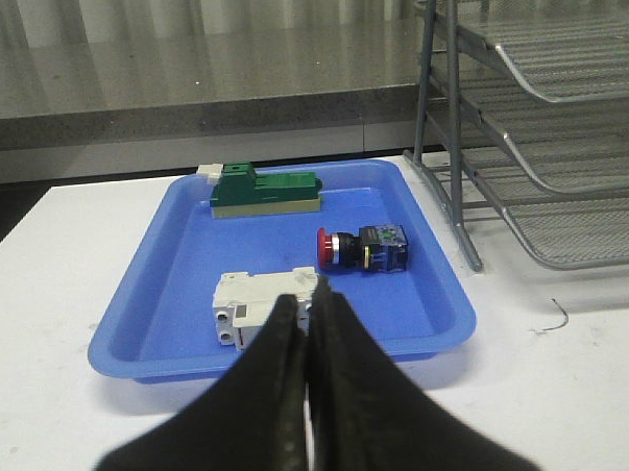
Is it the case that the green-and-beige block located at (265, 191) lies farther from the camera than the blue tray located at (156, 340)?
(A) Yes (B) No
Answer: (A) Yes
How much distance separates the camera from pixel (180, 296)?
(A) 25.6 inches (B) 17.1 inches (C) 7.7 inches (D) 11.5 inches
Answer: (B) 17.1 inches
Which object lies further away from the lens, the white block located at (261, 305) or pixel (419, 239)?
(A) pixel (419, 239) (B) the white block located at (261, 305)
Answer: (A) pixel (419, 239)
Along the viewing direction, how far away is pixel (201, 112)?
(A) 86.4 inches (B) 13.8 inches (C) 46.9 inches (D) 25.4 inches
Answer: (D) 25.4 inches
